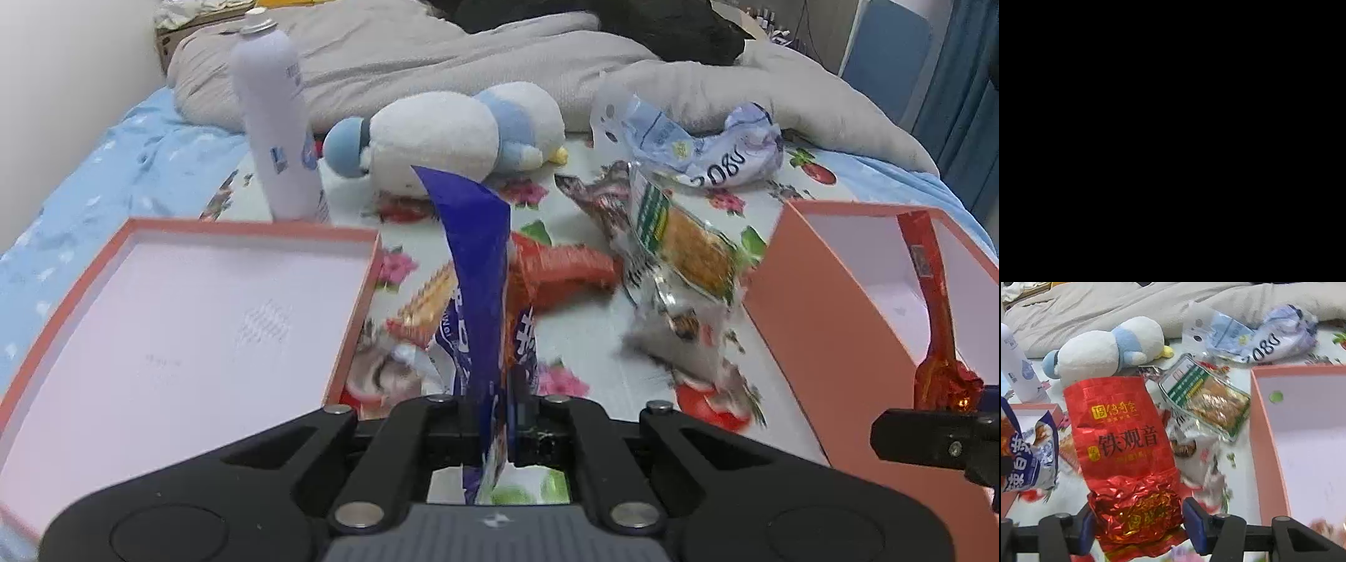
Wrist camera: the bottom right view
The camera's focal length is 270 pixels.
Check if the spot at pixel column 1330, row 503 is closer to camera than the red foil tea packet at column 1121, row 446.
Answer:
Nope
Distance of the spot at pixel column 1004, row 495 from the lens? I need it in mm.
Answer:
353 millimetres
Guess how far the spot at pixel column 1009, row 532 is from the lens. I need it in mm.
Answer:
70 millimetres
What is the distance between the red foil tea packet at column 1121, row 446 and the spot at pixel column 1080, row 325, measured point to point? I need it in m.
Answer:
0.644 metres
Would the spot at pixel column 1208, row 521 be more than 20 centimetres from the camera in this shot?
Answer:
Nope
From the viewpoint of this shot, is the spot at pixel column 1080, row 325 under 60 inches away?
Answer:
Yep
